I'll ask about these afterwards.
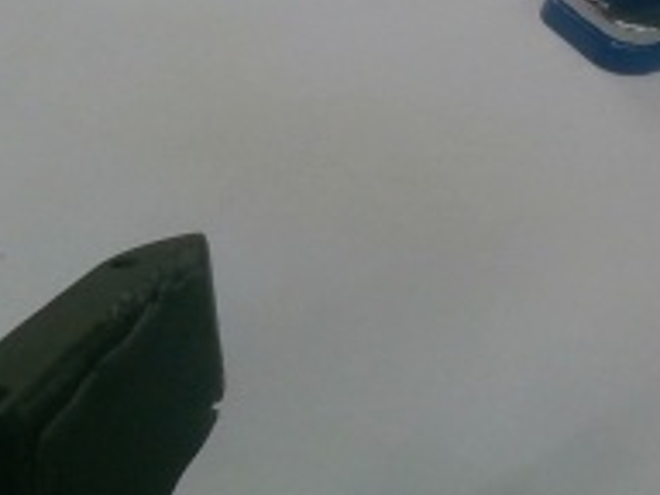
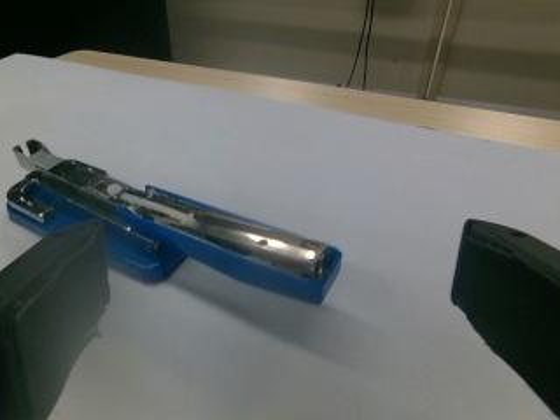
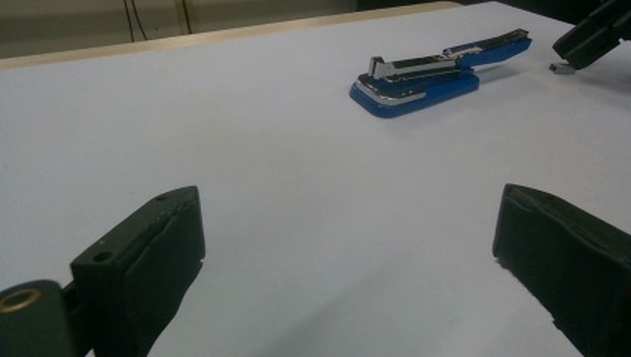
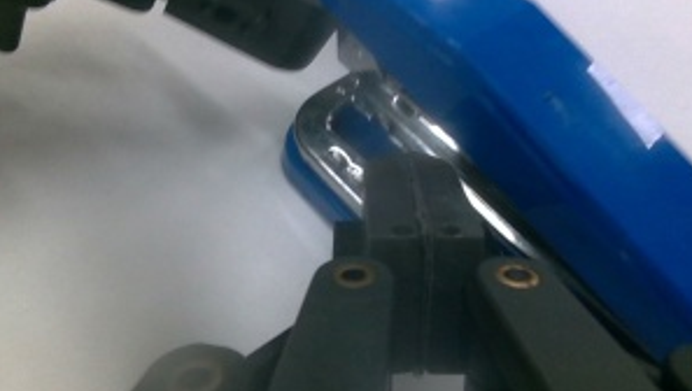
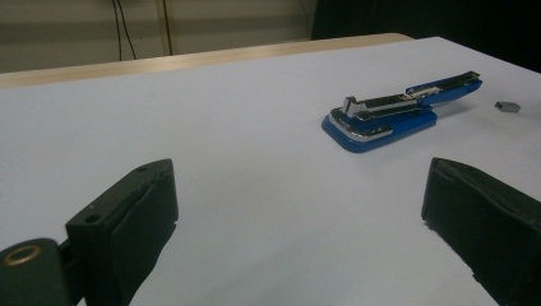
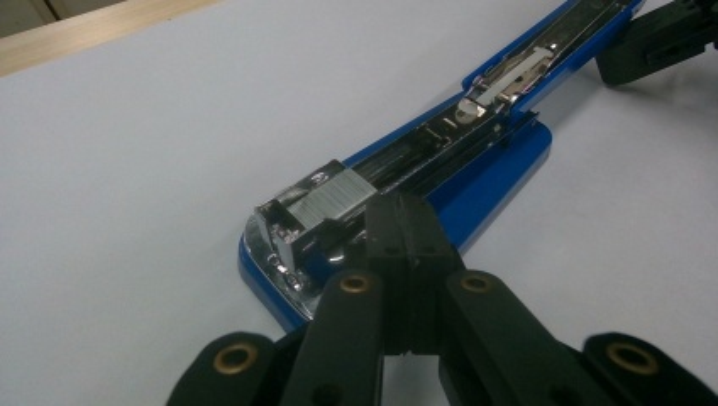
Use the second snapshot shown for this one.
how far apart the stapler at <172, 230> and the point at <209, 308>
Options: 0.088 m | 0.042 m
0.042 m
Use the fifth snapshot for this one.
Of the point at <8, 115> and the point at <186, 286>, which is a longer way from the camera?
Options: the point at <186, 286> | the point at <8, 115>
the point at <8, 115>
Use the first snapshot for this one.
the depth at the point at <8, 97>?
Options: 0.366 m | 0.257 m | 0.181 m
0.257 m
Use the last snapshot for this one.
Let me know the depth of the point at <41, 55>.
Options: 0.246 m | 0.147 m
0.246 m
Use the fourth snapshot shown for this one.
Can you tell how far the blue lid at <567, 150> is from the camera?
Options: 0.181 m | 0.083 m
0.083 m
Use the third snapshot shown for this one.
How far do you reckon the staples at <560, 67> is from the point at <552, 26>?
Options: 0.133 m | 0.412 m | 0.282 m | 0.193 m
0.193 m
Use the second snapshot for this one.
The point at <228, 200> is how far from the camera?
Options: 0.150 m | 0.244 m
0.244 m
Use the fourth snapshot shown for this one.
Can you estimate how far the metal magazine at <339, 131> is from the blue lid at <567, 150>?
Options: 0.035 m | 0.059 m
0.059 m
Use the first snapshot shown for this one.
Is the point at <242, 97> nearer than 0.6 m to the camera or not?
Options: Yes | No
Yes
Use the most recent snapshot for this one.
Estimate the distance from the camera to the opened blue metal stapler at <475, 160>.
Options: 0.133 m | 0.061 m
0.133 m
